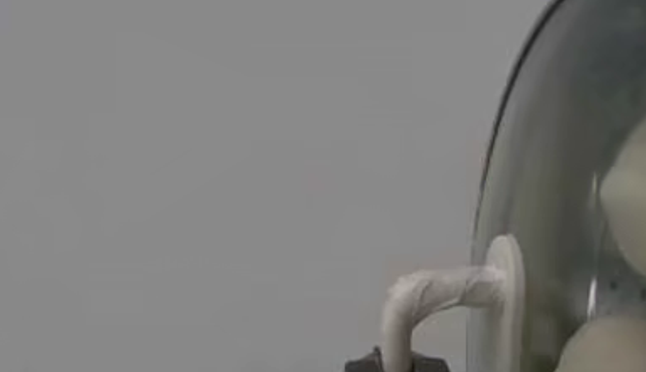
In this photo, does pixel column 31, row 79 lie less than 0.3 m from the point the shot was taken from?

no

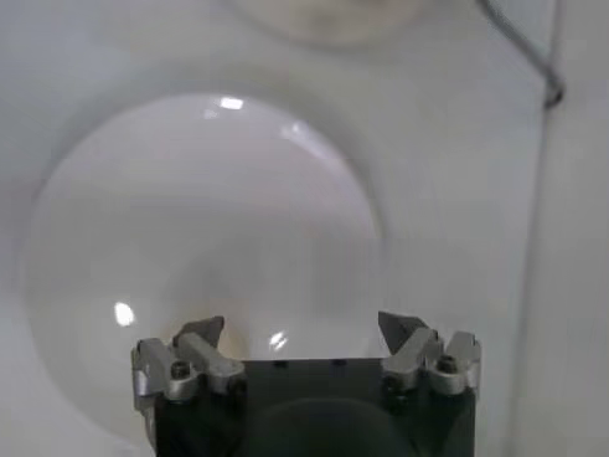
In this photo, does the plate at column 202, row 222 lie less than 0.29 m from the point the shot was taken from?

no

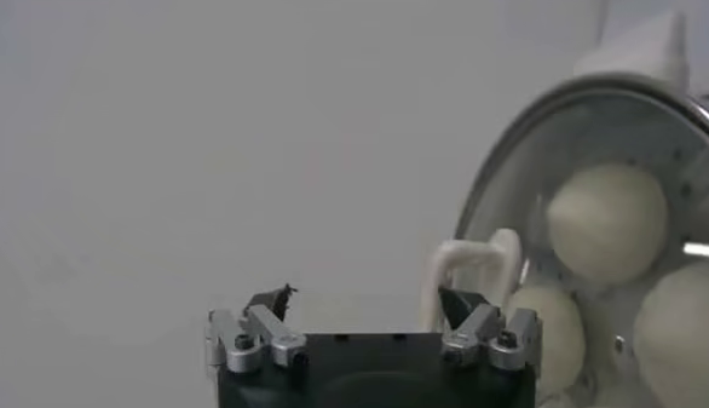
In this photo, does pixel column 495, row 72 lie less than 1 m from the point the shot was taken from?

yes

